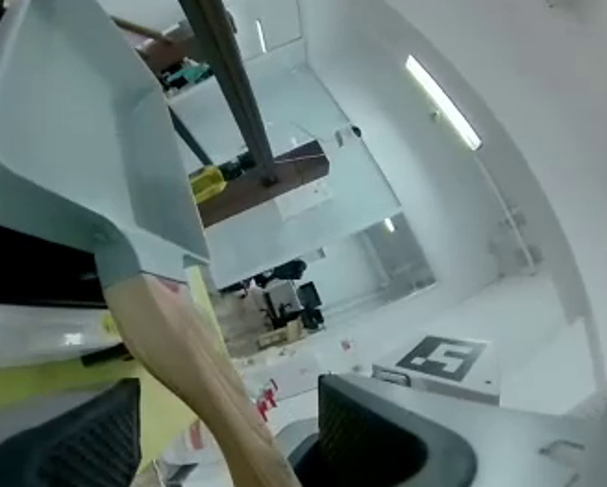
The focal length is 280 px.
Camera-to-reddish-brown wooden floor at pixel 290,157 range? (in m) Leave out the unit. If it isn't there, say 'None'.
None
